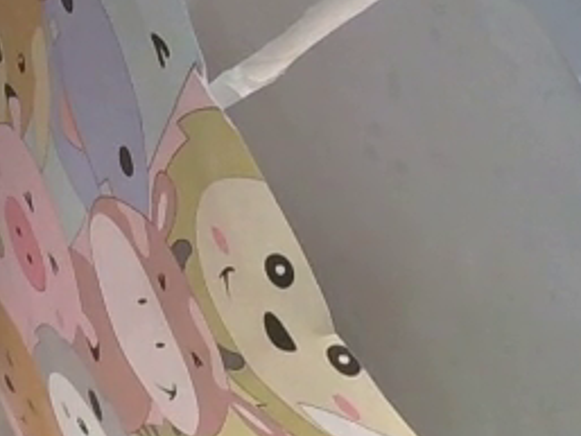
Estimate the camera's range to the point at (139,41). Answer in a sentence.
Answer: Along the camera's viewing axis, the point at (139,41) is 154 mm out.
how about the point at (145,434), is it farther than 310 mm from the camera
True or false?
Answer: false
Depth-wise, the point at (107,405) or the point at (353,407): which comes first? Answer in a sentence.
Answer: Of the point at (353,407) and the point at (107,405), the one nearer the lens is the point at (353,407).
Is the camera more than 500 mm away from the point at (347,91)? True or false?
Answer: false
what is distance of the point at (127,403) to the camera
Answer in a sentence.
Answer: The camera's distance to the point at (127,403) comes out to 211 mm.
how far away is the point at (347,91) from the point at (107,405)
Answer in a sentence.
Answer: The actual distance between the point at (107,405) and the point at (347,91) is close to 145 mm.
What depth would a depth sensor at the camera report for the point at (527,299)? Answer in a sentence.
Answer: The image puts the point at (527,299) at a depth of 294 mm.
